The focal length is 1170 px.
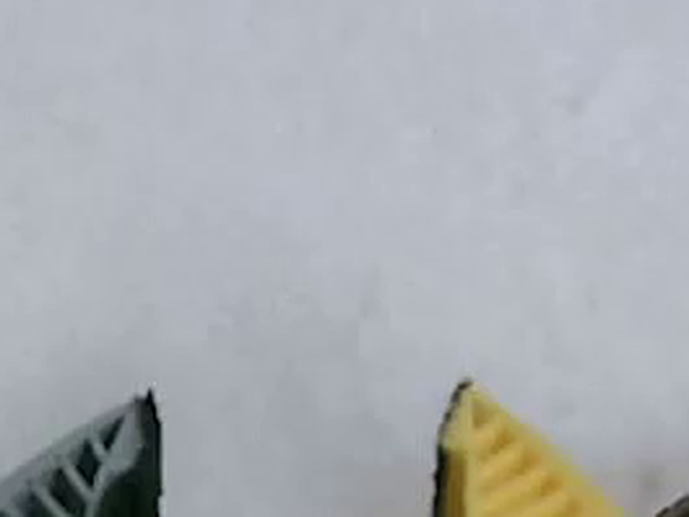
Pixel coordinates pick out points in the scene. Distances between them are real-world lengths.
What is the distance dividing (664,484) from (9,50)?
17.0cm

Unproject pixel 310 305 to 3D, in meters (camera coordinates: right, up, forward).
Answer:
(-0.007, -0.009, 0.233)

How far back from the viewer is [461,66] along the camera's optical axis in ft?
0.887

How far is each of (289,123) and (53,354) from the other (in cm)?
7.5

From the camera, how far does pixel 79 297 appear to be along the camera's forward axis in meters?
0.232

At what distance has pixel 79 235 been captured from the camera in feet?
0.787

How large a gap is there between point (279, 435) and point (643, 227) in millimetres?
88

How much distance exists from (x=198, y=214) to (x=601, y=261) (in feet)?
0.272

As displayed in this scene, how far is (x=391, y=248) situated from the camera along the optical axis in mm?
241

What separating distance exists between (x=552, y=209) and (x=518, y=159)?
0.56 inches

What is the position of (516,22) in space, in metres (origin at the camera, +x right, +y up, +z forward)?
(0.040, 0.055, 0.279)

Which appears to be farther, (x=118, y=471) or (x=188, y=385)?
(x=188, y=385)

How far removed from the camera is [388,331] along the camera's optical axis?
0.756 feet

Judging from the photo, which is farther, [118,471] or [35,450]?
[35,450]

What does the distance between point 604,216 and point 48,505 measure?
16.5cm

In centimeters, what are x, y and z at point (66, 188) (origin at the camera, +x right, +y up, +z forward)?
(-5.9, 1.5, 24.7)

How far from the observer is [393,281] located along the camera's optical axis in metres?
0.237

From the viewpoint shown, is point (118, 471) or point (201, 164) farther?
point (201, 164)

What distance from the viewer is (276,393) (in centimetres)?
22.2

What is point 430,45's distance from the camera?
27.4 centimetres

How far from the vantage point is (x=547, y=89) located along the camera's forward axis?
0.267m
